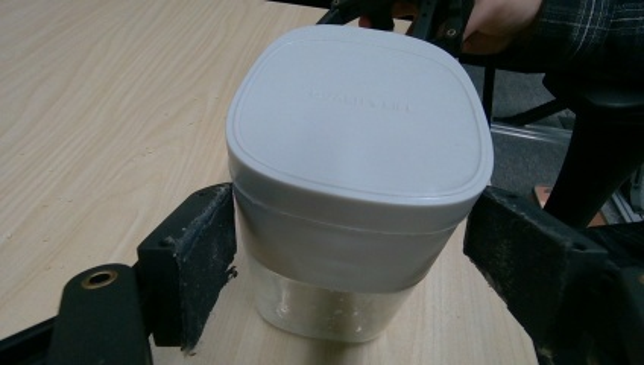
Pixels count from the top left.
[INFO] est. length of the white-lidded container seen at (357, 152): 14 cm
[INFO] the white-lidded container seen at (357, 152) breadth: 6 cm
